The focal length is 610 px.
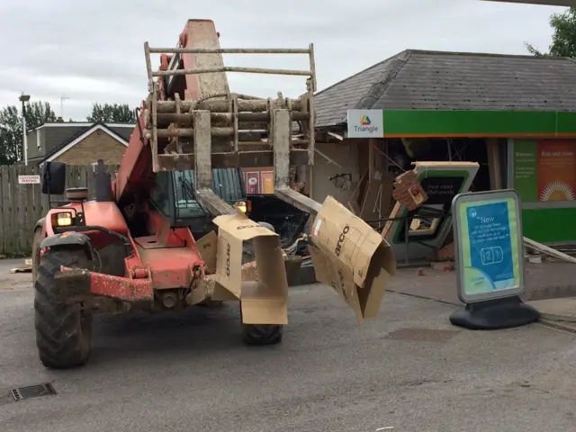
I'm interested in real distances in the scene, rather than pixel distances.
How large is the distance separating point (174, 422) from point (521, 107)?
35.9 feet

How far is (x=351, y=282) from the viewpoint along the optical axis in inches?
175

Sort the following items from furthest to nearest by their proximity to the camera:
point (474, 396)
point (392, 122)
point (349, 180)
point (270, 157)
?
1. point (349, 180)
2. point (392, 122)
3. point (270, 157)
4. point (474, 396)

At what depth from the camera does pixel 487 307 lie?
711 cm

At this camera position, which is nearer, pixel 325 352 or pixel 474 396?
pixel 474 396

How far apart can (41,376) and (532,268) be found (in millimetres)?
9035

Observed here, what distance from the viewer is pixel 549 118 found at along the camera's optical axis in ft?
40.6

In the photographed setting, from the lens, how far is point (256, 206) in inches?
375

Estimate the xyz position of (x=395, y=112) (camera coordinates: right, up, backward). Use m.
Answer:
(2.00, 1.94, -11.43)

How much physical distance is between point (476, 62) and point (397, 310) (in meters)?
8.68

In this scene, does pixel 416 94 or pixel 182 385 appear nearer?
pixel 182 385

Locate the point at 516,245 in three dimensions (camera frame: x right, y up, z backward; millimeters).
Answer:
(2748, -352, -7391)

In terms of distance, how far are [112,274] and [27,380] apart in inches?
50.5

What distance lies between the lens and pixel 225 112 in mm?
5586

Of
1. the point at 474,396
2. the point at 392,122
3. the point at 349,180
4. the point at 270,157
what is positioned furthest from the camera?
the point at 349,180

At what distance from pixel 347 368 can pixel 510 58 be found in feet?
39.8

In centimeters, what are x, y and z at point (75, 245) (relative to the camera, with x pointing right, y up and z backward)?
(-197, -27, -569)

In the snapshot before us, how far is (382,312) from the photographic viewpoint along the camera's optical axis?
814 cm

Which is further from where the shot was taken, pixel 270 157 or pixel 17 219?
pixel 17 219

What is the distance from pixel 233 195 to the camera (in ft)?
22.5

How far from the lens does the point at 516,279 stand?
288 inches

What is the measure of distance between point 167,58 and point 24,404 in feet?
12.3

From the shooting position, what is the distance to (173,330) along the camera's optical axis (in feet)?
23.7
